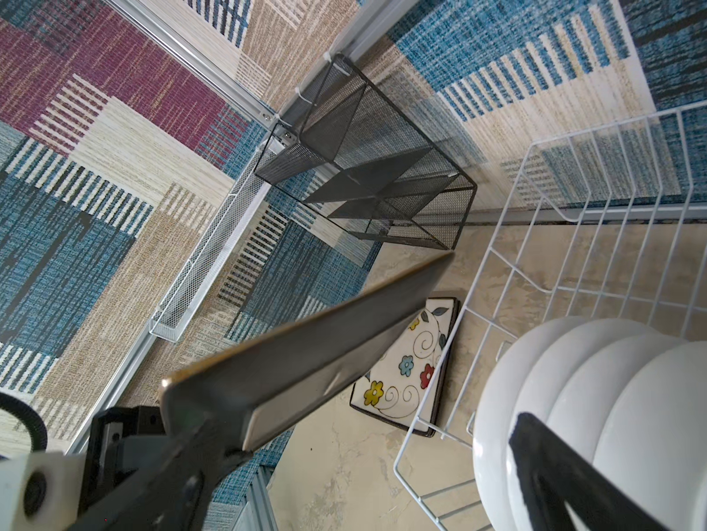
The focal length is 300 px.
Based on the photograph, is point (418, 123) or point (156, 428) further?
point (418, 123)

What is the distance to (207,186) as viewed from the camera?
70.5 centimetres

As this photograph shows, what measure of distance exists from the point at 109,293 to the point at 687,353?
0.847 m

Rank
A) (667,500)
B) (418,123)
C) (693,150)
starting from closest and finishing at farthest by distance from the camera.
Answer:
(667,500) < (693,150) < (418,123)

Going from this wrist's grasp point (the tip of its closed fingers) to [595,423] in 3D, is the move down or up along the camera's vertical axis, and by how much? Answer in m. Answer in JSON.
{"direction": "down", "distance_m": 0.046}

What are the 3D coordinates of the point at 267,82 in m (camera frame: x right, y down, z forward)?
(-0.173, -0.348, 0.611)

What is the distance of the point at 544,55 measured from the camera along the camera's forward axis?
0.304 meters

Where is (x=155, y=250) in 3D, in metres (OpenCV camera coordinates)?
(-0.426, -0.031, 0.670)

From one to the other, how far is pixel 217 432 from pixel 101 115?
0.752 meters

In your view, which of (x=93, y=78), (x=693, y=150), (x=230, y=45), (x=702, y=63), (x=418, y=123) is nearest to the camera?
(x=702, y=63)

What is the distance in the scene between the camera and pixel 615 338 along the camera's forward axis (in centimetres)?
21.0

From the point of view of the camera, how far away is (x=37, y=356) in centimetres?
59.9

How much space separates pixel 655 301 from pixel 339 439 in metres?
0.560

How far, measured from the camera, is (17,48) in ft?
1.793

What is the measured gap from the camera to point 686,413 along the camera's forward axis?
16.3 centimetres

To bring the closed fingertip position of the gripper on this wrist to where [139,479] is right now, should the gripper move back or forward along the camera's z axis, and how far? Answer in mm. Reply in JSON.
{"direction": "back", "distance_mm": 25}

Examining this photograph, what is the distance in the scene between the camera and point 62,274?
60.2 cm

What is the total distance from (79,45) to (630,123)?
2.934 feet

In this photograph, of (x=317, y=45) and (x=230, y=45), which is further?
(x=230, y=45)

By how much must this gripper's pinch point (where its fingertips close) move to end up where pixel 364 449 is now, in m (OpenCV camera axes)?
(0.019, 0.270, 0.461)

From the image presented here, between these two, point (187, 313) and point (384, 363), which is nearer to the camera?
point (384, 363)

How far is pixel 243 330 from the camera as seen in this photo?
770 millimetres

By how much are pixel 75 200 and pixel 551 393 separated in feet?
2.643

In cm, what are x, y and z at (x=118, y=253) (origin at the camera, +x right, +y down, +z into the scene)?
(-48.1, -2.4, 63.9)

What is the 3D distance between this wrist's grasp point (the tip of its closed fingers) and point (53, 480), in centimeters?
19.2

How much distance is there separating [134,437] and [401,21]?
46.4 centimetres

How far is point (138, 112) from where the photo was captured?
2.073 ft
